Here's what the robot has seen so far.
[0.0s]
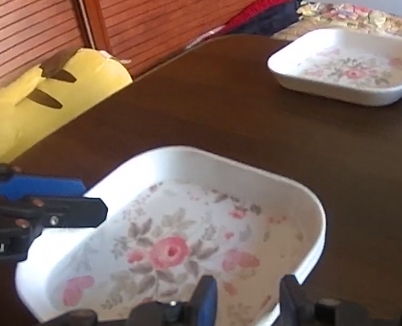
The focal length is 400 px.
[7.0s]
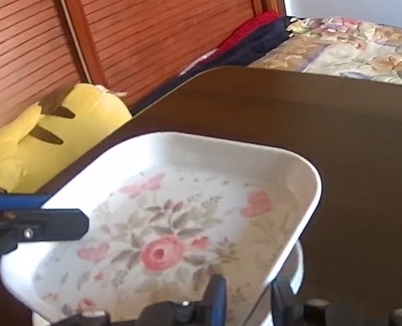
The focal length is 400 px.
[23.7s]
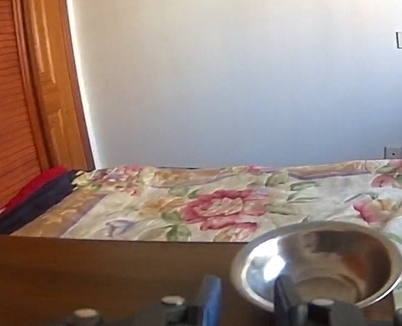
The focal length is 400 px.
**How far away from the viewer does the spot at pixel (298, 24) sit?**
1903 millimeters

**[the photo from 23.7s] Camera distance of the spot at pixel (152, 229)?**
1118 millimeters

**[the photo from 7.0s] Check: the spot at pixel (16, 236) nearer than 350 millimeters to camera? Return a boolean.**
true

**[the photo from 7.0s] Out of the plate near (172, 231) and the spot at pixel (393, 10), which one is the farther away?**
the spot at pixel (393, 10)

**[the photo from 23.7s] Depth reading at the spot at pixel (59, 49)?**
2263 millimeters

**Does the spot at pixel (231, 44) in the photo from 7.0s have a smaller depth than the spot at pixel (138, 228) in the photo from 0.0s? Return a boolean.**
false

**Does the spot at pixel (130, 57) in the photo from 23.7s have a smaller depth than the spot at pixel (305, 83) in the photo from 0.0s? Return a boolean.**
false

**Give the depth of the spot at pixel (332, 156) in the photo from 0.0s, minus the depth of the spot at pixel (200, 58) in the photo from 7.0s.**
-941 millimeters

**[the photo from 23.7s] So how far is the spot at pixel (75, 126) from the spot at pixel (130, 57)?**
544 millimeters

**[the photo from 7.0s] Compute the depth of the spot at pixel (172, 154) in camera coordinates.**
233 millimeters

